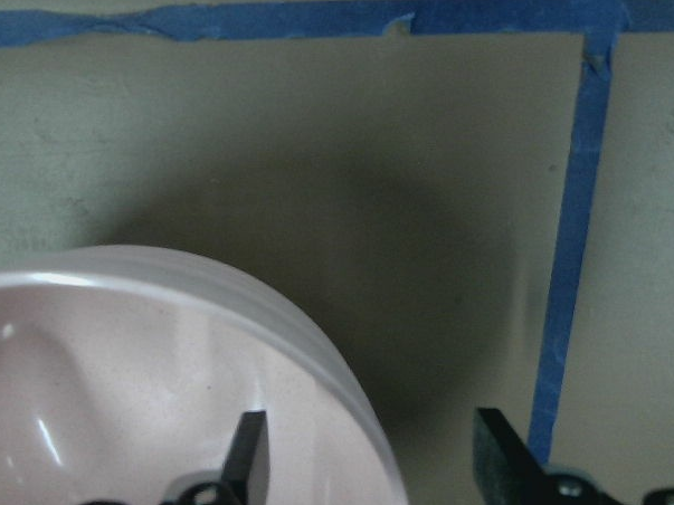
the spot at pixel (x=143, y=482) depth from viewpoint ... 7.7 in.
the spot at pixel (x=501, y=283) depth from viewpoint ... 6.9 in.
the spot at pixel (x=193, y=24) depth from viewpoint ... 5.8 in.
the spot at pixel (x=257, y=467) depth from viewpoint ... 5.0 in.
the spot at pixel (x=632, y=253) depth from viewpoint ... 6.8 in.
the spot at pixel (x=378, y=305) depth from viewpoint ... 7.0 in.
